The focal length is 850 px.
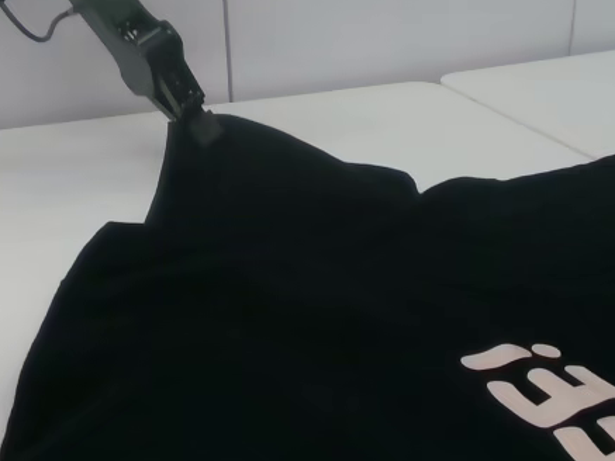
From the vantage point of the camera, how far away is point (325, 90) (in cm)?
84.3

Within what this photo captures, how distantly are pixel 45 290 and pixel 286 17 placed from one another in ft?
1.347

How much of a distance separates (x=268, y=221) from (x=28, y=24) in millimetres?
329

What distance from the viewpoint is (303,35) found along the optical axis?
0.812 metres

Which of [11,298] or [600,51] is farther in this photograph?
[600,51]

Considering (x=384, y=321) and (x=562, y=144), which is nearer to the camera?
(x=384, y=321)

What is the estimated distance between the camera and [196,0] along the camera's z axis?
0.762 m

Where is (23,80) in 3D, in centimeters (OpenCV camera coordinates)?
(-24.3, -12.9, 74.1)

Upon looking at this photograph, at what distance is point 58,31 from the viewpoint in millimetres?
736

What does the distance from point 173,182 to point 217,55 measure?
249 millimetres

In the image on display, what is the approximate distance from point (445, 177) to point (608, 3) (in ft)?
1.452

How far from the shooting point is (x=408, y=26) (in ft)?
2.786

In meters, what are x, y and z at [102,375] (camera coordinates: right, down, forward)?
(-0.093, 0.066, 0.398)

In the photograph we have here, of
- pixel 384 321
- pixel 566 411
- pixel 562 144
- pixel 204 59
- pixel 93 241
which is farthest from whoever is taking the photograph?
pixel 204 59

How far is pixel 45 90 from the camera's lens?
0.752 meters

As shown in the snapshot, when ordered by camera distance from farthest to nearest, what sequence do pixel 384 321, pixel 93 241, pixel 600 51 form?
pixel 600 51, pixel 93 241, pixel 384 321

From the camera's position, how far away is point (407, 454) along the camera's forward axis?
13.55 inches

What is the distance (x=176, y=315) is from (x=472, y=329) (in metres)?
0.149

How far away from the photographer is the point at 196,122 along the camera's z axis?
59.1 centimetres

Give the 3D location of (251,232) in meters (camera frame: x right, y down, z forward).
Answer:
(-0.034, 0.001, 0.522)

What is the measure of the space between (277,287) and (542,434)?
0.543ft

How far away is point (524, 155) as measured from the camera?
25.85 inches

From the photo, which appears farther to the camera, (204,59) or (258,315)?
(204,59)
